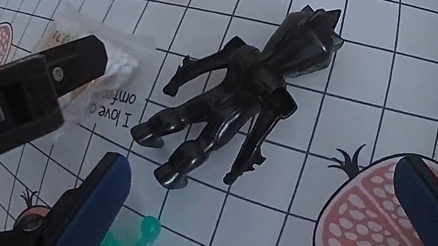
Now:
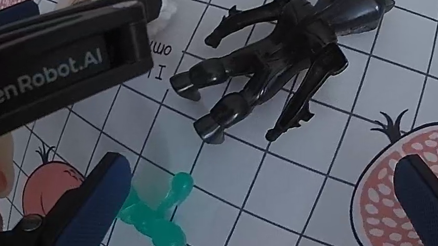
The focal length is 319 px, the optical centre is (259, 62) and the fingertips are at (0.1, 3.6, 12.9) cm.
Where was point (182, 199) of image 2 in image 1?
[152, 240]
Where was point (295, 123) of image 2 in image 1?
[250, 167]
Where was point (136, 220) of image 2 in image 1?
out of view
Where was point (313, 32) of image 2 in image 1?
[259, 79]
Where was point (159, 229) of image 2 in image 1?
out of view
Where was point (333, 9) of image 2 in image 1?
[278, 54]
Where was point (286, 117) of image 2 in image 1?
[241, 161]
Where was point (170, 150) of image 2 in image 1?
[141, 193]
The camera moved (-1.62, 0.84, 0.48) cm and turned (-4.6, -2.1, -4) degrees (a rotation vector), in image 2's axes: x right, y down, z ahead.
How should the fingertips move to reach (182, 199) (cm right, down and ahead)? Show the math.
Match in image 1: (152, 240)
Lens distortion: too large to triangulate
Depth ≈ 12.8 cm
Right of the camera ≈ -3.4 cm
Down from the camera ≈ 6.0 cm
Offset = (right, down, depth) - fingertips = (-3.4, 6.0, 12.8) - (0.1, 3.6, 12.9) = (-3.5, 2.4, -0.1) cm
If I closed now, would that point be between the fingertips? no
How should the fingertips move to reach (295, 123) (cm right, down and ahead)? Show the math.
Match in image 1: (250, 167)
Lens distortion: small
With the camera's turn undone = (250, 167) rotated by (4.6, 2.1, 4) degrees = (256, 139)
Shift in x = 256 - 295 = -39 px
Pixels from centre = 256 - 259 = -3 px
Depth = (focal length * move right - pixels from centre * move ahead) / shift = (319 * (-1.62) - (-3) * 0.48) / (-39) = (-516.78 - (-1.44)) / (-39) = -515.34 / (-39) = 13.2 cm
Right of the camera = (x - centre x) * depth / focal length = (295 - 259) * 13.2 / 319 = 1.5 cm
Down from the camera = (y - centre y) * depth / focal length = (123 - 62) * 13.2 / 319 = 2.5 cm
Offset = (right, down, depth) - fingertips = (1.5, 2.5, 13.2) - (0.1, 3.6, 12.9) = (1.4, -1.1, 0.3) cm
If I closed now, would that point be between the fingertips? maybe
